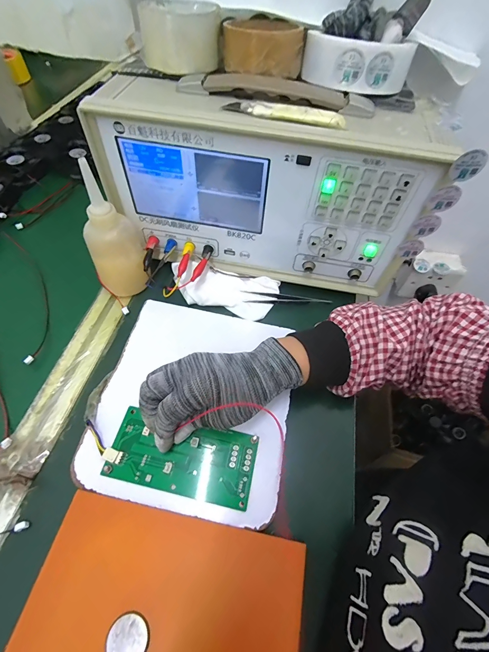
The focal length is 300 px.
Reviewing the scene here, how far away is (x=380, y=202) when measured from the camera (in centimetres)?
30.9

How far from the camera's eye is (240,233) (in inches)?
14.79

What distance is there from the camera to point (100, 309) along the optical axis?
1.293 feet

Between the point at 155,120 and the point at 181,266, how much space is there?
6.04 inches

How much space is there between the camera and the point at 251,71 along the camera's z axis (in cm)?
30.5

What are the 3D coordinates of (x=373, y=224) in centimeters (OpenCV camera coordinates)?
(13.9, -11.0, 32.8)

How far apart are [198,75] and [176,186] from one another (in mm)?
109

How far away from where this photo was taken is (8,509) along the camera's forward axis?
272 millimetres

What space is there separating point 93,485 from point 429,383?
332 mm

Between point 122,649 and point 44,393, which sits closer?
point 122,649

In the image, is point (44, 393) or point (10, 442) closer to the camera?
point (10, 442)

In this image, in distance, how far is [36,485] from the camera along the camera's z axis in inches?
11.15

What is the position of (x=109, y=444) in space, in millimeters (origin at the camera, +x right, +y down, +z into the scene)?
(-128, 112, 288)

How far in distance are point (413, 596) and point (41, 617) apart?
0.831ft

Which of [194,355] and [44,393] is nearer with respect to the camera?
[194,355]

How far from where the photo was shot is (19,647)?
20.5 cm

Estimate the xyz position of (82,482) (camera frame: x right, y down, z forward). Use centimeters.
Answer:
(-14.5, 14.0, 27.2)

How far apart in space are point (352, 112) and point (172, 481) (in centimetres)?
38.4

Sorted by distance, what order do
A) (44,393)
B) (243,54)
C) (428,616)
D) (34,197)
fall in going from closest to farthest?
(428,616), (243,54), (44,393), (34,197)

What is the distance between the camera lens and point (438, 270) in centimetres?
52.3

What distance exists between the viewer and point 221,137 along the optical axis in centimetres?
28.9

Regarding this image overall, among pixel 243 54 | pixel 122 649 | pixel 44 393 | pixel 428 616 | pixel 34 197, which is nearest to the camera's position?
pixel 428 616

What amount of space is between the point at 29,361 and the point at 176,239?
0.739 ft
